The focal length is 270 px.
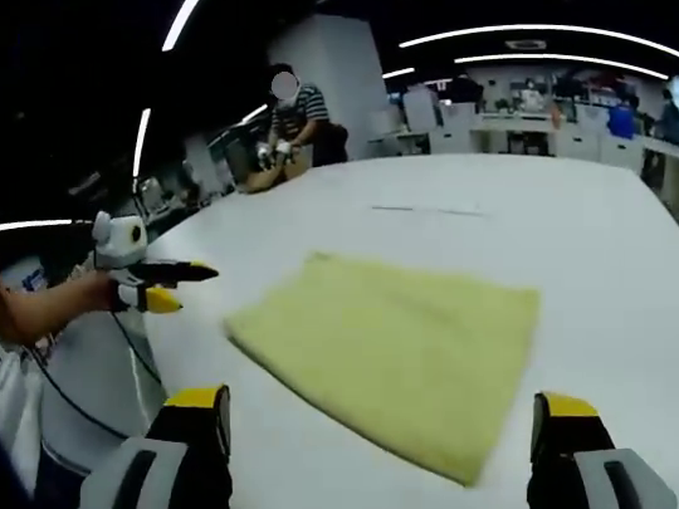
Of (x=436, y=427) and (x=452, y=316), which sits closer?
(x=436, y=427)

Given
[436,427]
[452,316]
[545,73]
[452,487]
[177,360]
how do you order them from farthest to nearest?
[545,73], [177,360], [452,316], [436,427], [452,487]

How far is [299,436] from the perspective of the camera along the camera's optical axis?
0.193 m

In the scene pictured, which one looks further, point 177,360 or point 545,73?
point 545,73

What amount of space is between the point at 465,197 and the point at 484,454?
529 millimetres

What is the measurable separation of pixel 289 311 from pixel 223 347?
4.41 inches

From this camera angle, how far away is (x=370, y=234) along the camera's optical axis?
0.509 m

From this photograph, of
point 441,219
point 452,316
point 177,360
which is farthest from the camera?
point 441,219

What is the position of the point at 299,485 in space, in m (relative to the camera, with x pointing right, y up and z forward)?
(-0.039, -0.179, 0.150)

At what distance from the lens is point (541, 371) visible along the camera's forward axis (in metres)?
0.166

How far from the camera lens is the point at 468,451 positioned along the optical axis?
0.137 m

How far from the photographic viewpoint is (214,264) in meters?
0.637

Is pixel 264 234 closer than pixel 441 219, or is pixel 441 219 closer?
pixel 441 219

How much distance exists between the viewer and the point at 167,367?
0.327 metres

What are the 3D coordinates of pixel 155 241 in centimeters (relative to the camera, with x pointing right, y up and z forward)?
(-118.6, 9.7, 141.5)

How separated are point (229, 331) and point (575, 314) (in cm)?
44.9

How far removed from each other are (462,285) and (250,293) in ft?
1.107

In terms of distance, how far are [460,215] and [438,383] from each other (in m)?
0.366

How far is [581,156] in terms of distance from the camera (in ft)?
4.359

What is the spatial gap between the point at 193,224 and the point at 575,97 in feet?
21.136

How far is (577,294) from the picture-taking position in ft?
0.707

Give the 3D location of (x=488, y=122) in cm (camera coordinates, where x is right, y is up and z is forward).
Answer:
(138.4, 131.6, 206.4)

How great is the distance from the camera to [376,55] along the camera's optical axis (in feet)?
9.395
